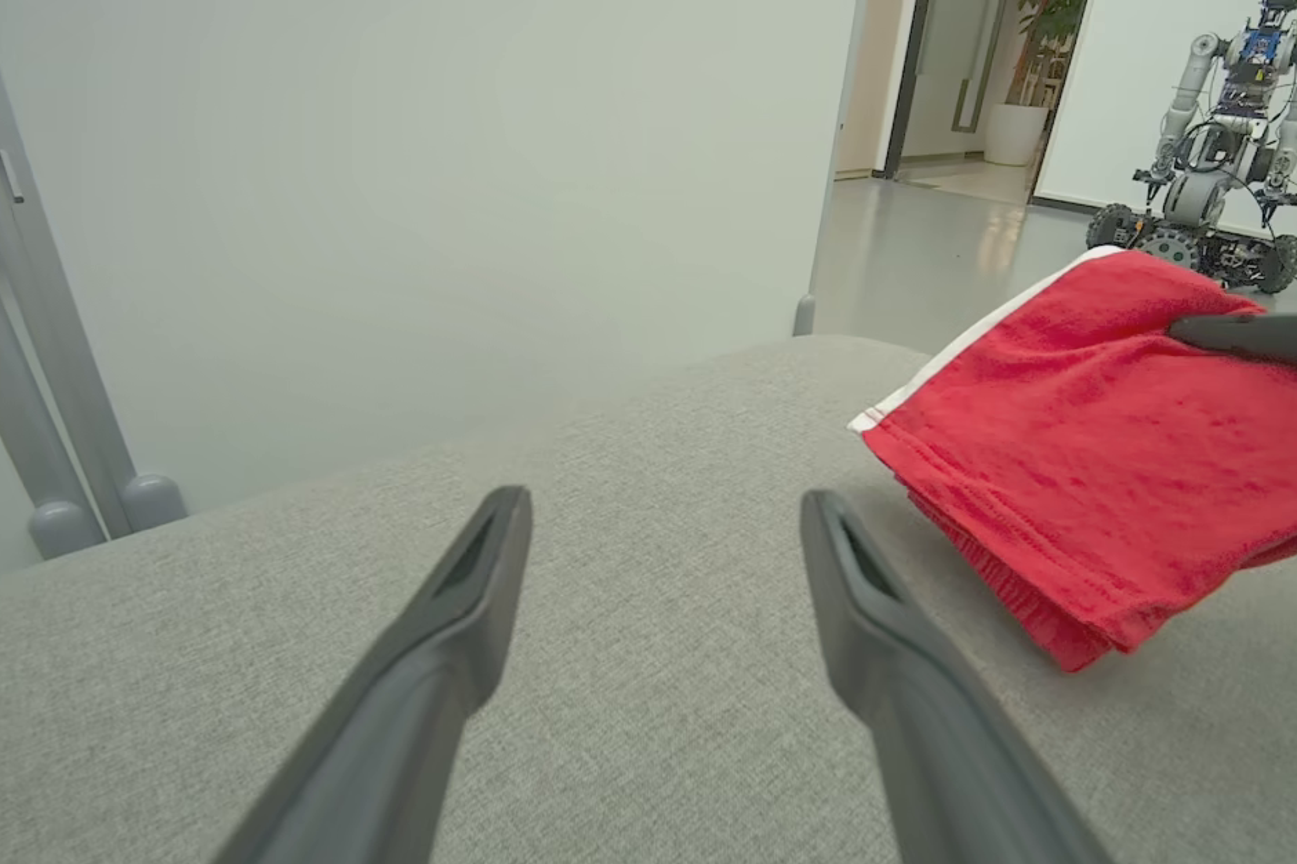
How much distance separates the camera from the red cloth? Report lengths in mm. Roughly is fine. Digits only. 244
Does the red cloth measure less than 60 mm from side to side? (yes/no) No.
